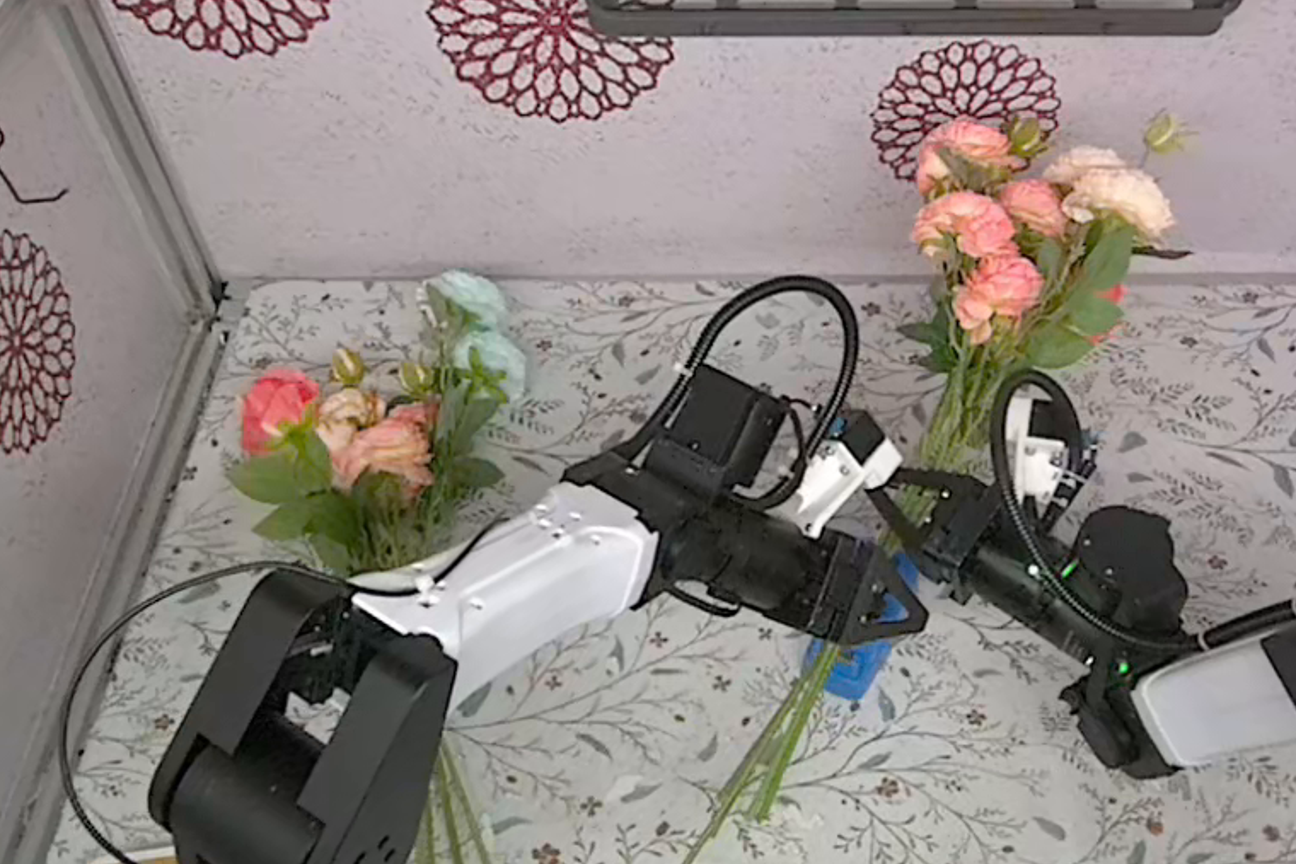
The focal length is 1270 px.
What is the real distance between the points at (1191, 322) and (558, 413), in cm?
60.4
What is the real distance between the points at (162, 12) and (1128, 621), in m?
0.892
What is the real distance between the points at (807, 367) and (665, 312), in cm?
15.3
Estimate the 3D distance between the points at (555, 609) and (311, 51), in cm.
68.1
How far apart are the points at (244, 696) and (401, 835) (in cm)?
8.7
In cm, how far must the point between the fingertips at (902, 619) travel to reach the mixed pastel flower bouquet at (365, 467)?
44.5
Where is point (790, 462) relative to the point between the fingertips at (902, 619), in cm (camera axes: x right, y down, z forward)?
-7.8, -10.9, -4.9
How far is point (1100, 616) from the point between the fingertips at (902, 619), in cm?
15.6
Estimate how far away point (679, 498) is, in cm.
69.7
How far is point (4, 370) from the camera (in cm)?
96.3
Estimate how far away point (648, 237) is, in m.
1.250
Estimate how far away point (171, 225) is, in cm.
119.1
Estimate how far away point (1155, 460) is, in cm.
111.0
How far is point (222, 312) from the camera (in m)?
1.256
